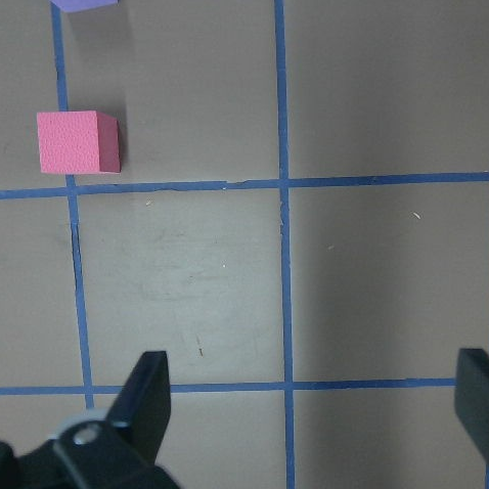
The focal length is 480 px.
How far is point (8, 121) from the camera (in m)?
0.53
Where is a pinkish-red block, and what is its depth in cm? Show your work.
Position in the image: (79, 141)
Edges: (38, 143), (117, 141)
Apparent size = √((117 - 38)² + (143 - 141)²) = 79 px
Real size ≈ 7.7 cm
Distance = focal length · real size / apparent size = 480 · 7.7 / 79 = 46.8 cm
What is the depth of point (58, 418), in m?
0.58
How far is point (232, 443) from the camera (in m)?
0.58
